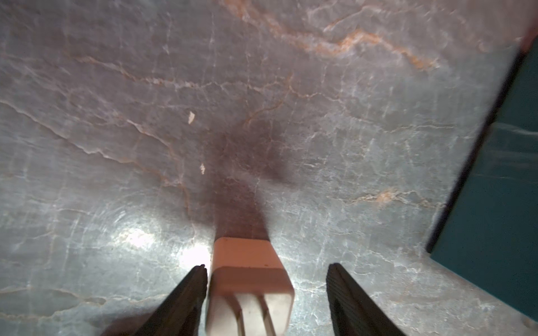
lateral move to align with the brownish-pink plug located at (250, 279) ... 8 millimeters left.
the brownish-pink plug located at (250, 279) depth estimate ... 89 millimeters.
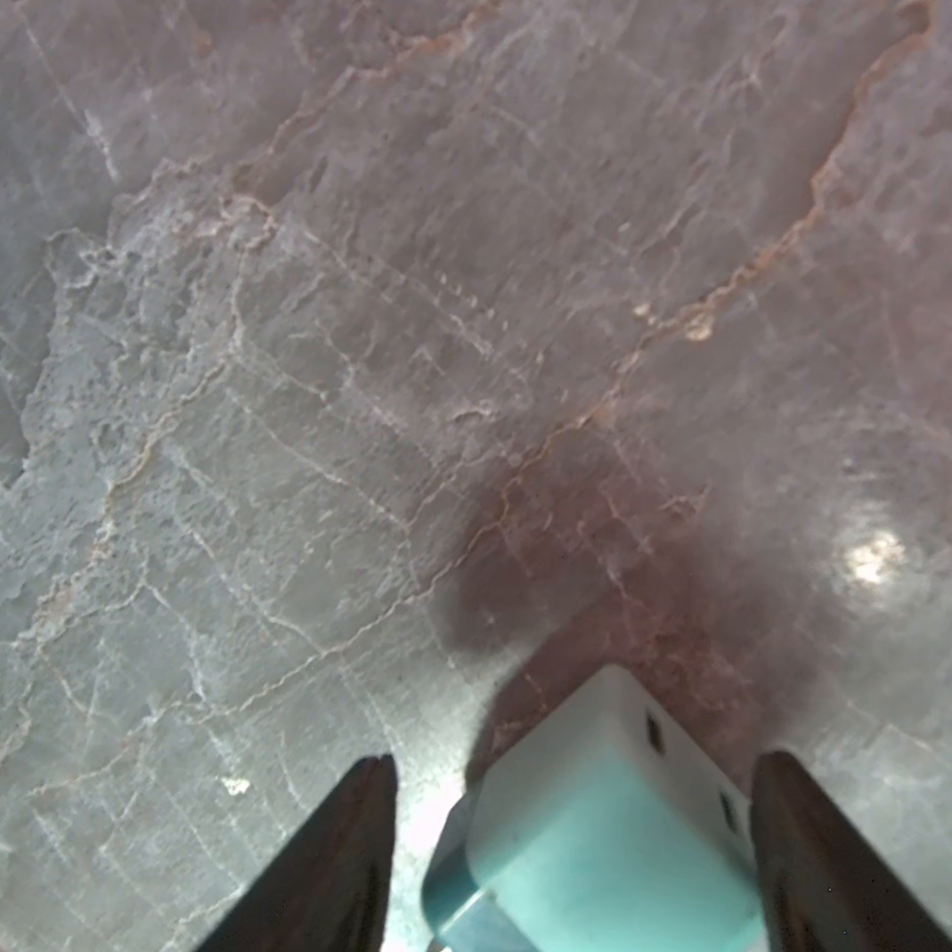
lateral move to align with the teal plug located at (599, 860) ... 4 millimeters right.
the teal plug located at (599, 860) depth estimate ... 86 millimeters.
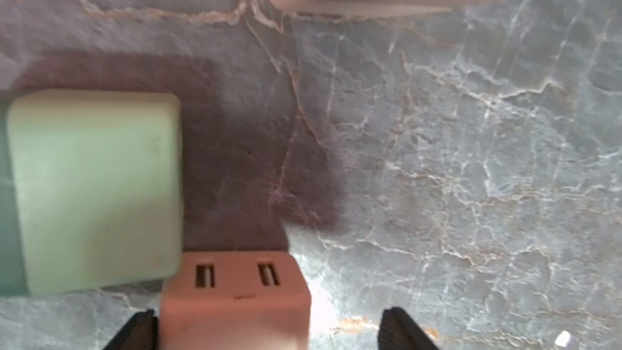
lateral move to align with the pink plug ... 9 millimeters left.
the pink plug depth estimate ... 86 millimeters.
